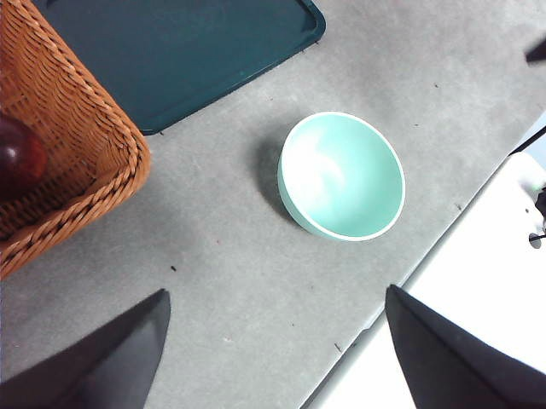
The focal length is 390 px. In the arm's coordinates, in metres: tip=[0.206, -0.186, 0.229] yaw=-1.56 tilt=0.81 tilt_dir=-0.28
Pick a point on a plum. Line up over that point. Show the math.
Plum: at (17, 157)
Spot straight below the gripper: (205, 342)
Gap right in the picture ≈ -0.134 m
Gap up in the picture ≈ 0.103 m
Picture right, in the arm's axes = (cos(yaw), sin(yaw)) = (cos(-1.56), sin(-1.56)) = (0.011, -1.000)
Picture up, in the arm's axes = (-sin(yaw), cos(yaw)) = (1.000, 0.011)
Move = gap right · picture right + gap up · picture up = -0.134 · (0.011, -1.000) + 0.103 · (1.000, 0.011) = (0.102, 0.135) m
New position = tip + move = (0.206, -0.186) + (0.102, 0.135) = (0.308, -0.051) m
Length of the move = √(0.102² + 0.135²) = 0.169 m
Lined up before the move (within 0.02 m)? 0.169 ≥ 0.02, so no
